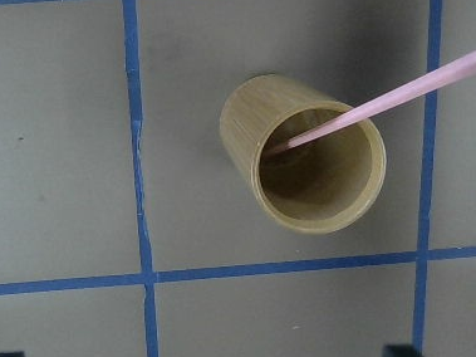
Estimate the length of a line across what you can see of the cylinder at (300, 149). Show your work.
Real size ≈ 7.9 cm
Edges: (270, 215), (326, 96)
Size in the image = sqrt((326 - 270)^2 + (215 - 96)^2) = 132 px
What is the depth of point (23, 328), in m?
0.508
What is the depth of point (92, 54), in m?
0.451
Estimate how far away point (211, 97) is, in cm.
46.4
